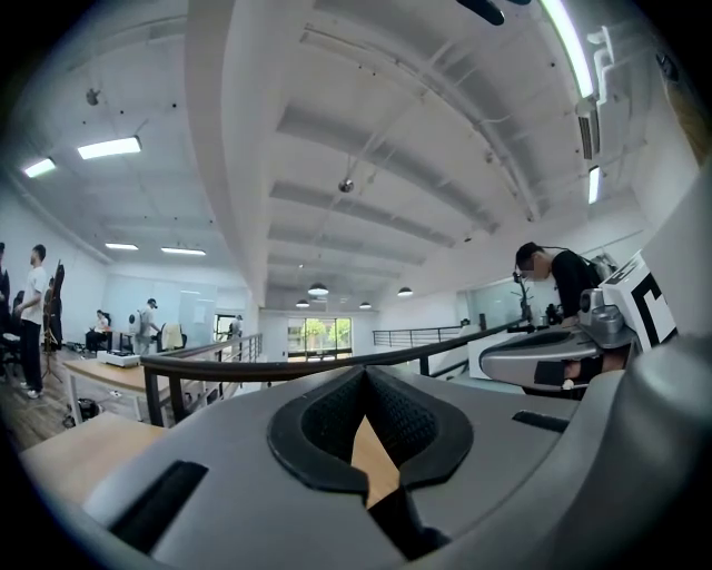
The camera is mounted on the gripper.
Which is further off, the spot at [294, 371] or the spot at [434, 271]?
The spot at [434, 271] is further away.

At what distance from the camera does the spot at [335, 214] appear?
Around 12.3 ft.

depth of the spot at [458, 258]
Estimated at 16.6 ft.

